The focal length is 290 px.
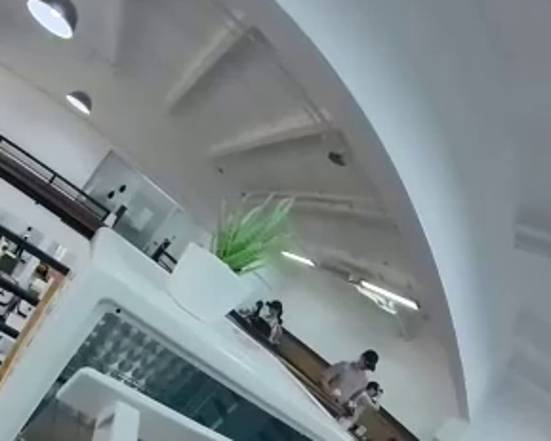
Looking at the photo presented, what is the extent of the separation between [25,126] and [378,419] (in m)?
8.899

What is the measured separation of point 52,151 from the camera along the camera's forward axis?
510.4 cm

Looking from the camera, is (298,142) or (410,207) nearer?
(410,207)

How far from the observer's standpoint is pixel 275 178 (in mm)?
6036

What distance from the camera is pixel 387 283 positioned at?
5792 millimetres

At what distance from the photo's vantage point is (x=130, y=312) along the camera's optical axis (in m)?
0.163

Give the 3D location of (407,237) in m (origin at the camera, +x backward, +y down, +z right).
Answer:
(-2.209, 0.085, 0.949)

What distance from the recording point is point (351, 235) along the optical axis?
5.693 meters

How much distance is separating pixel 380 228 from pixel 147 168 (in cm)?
448.6

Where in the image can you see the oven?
(183, 365)

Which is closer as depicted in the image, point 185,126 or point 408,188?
point 408,188

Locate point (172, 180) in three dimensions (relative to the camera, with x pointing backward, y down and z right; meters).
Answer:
(-6.137, -0.936, -2.118)

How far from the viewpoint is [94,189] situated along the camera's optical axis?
570.5cm

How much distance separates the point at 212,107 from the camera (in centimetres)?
538.9

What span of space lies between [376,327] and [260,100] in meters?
4.557

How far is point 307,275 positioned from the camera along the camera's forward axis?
6.924 m

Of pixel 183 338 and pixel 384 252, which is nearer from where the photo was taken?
pixel 183 338

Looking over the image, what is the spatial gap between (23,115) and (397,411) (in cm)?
921.9
